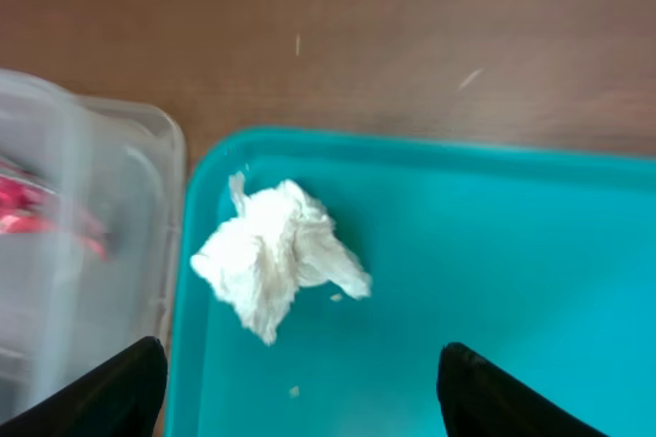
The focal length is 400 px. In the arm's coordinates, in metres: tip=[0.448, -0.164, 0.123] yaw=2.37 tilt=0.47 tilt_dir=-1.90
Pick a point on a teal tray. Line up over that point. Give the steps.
Teal tray: pixel (519, 244)
Spot straight below the gripper: (345, 280)
Error right in the picture ≈ 0.085 m
Error up in the picture ≈ 0.019 m
Picture right, in the arm's axes = (cos(yaw), sin(yaw)) = (cos(2.37), sin(2.37)) = (-0.717, 0.697)
Picture up, in the arm's axes = (-sin(yaw), cos(yaw)) = (-0.697, -0.717)
Move = error right × picture right + error up × picture up = 0.085 × (-0.717, 0.697) + 0.019 × (-0.697, -0.717) = (-0.074, 0.046) m
New position = tip + move = (0.448, -0.164) + (-0.074, 0.046) = (0.374, -0.118) m
Length of the move = √((-0.074)² + 0.046²) = 0.087 m
Lined up to begin with (within 0.02 m)? 0.087 ≥ 0.02, so no
